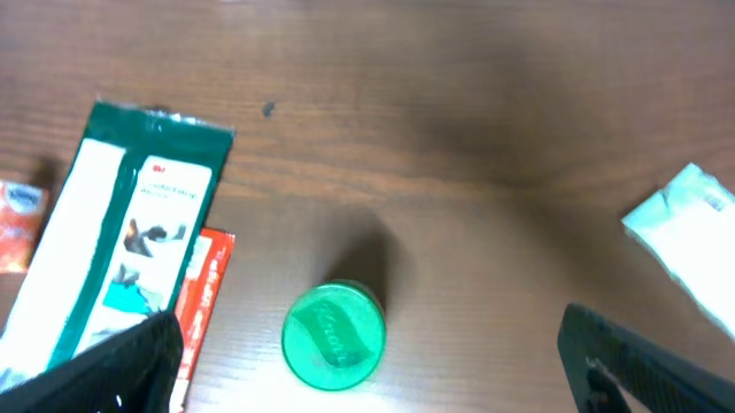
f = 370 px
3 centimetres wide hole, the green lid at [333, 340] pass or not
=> no
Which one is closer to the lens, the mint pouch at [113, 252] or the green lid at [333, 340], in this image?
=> green lid
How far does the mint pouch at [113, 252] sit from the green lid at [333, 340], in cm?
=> 22.1
